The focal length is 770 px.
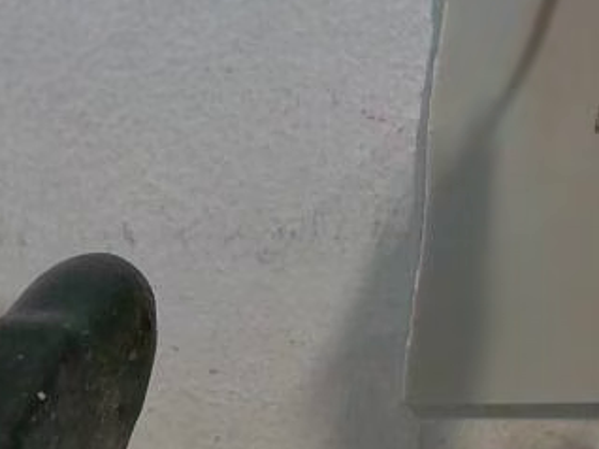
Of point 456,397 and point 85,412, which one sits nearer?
point 85,412

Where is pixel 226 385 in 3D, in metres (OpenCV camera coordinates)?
(-0.027, 0.061, 0.290)

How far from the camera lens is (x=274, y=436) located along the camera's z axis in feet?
0.979

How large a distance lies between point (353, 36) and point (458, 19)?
0.110ft

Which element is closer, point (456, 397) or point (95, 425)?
point (95, 425)

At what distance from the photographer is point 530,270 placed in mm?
271

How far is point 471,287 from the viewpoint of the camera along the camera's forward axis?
10.79 inches

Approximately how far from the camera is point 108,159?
0.838 ft

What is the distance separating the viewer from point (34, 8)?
0.238 metres

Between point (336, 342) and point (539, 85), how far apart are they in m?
0.116

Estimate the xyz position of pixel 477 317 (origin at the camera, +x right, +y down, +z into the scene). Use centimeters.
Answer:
(6.6, 3.5, 27.9)

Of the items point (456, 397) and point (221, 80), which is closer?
point (221, 80)

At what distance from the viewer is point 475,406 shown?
294mm

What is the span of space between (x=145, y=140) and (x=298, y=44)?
59 mm

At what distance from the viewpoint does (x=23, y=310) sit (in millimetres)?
85

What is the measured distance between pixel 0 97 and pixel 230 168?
76mm

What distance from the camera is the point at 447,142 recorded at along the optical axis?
0.833 ft

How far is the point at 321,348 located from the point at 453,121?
0.316 ft

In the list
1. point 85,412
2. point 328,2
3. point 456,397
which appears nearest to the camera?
point 85,412

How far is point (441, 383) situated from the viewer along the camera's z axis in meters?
0.290

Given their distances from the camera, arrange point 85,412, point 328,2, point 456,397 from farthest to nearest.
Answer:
point 456,397 > point 328,2 > point 85,412

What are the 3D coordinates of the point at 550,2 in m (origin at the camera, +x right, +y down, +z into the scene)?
(0.079, -0.069, 0.236)

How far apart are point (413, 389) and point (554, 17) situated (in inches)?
5.66
